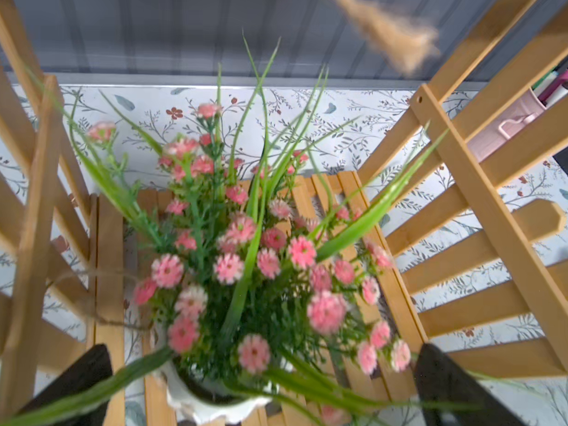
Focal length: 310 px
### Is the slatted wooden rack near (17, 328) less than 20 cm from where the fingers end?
yes

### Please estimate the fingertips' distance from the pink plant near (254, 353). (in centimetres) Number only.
1.1

